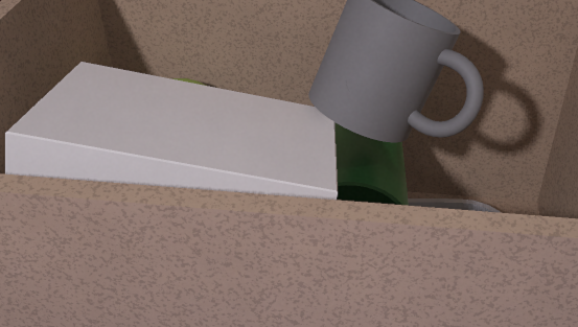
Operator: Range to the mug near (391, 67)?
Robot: 0.406 m.
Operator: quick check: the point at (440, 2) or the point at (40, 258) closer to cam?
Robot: the point at (40, 258)
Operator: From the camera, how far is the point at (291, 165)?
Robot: 0.360 m or so.
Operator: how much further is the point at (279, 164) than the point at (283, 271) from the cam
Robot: Approximately 0.056 m.
